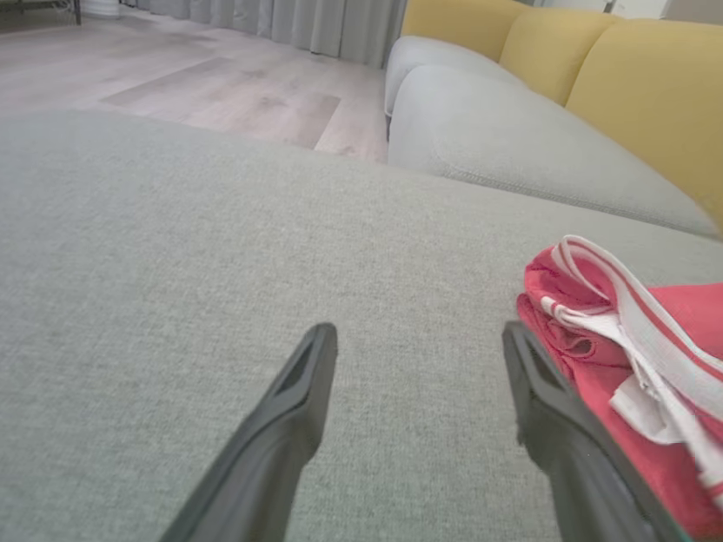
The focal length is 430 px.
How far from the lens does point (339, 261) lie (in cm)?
25.7

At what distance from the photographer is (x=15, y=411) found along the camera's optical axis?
6.20 inches

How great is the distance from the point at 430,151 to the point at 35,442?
644 millimetres

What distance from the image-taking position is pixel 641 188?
68.1cm

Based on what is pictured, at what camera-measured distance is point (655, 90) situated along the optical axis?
1.028 metres

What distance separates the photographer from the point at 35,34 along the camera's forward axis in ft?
7.310

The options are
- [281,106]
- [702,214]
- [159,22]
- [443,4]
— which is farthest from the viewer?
[159,22]

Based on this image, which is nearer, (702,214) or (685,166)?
(702,214)

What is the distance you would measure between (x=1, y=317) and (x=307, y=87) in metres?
2.463

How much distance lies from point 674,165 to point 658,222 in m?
0.371

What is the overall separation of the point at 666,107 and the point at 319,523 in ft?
4.017

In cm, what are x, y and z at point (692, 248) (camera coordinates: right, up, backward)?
(34.2, 2.5, -39.7)

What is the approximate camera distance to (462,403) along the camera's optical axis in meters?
0.184

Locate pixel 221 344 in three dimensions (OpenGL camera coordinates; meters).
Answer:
(-0.061, -0.033, -0.193)

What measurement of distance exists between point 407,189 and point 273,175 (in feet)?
0.371

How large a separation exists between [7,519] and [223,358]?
0.084 m

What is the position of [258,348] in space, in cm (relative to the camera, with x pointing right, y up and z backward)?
(-4.5, -3.5, -19.4)

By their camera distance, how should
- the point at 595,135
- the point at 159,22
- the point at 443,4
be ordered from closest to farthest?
1. the point at 595,135
2. the point at 443,4
3. the point at 159,22

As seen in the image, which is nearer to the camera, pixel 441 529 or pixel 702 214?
pixel 441 529

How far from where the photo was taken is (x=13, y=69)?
1712 millimetres

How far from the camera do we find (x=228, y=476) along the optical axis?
65 mm

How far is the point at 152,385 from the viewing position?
0.173 meters

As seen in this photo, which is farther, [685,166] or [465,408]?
[685,166]
